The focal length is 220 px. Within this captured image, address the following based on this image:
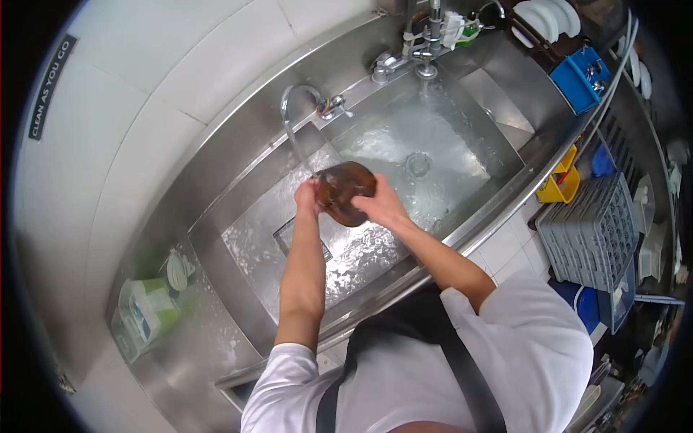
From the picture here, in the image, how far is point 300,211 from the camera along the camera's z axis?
0.513 meters

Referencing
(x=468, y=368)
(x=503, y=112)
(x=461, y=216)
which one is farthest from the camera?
(x=503, y=112)

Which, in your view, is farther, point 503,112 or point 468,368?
point 503,112

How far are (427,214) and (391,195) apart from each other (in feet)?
0.891

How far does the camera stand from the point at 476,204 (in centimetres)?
65.9

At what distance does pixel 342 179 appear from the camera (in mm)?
486

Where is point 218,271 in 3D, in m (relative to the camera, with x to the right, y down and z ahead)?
(-0.586, 0.246, 0.795)

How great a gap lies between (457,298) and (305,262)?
28.0cm

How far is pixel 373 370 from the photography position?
0.734 feet

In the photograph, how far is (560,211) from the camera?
974mm

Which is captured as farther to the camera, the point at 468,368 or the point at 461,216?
the point at 461,216

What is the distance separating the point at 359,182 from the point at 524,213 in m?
1.426

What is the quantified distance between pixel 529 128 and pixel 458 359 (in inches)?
46.30

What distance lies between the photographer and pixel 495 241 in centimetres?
126.7

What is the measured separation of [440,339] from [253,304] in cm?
79.3

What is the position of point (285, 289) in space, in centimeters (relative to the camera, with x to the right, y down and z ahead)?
(-12.9, 13.8, 37.5)

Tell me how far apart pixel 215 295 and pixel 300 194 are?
1.586 ft

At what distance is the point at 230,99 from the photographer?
0.411 metres

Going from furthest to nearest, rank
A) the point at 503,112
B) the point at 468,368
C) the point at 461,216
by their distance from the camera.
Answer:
1. the point at 503,112
2. the point at 461,216
3. the point at 468,368

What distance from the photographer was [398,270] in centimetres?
73.7

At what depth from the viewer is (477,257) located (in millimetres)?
1299

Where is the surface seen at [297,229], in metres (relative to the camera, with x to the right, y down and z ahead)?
(-0.130, 0.034, 0.479)
